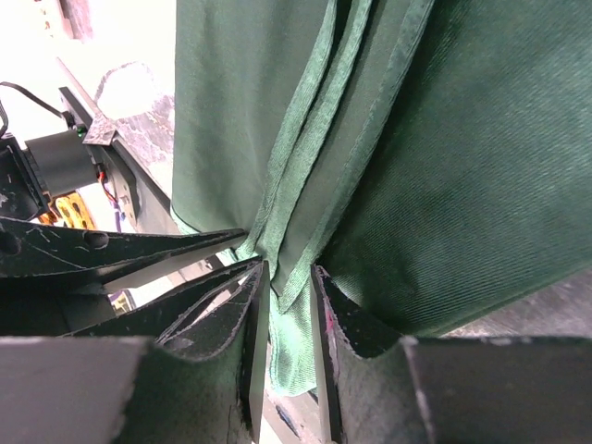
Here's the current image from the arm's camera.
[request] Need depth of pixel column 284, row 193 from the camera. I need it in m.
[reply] The depth is 0.147 metres.
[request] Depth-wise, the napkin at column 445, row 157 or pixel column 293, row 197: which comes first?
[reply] The closer one is the napkin at column 445, row 157.
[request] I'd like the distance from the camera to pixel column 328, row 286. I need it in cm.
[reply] Depth: 11.7 centimetres.
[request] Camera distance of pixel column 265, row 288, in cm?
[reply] About 14.3 centimetres from the camera.
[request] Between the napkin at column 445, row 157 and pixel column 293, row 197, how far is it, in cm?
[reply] I get 6.4 centimetres.
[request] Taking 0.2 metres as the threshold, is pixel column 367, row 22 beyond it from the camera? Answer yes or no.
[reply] no
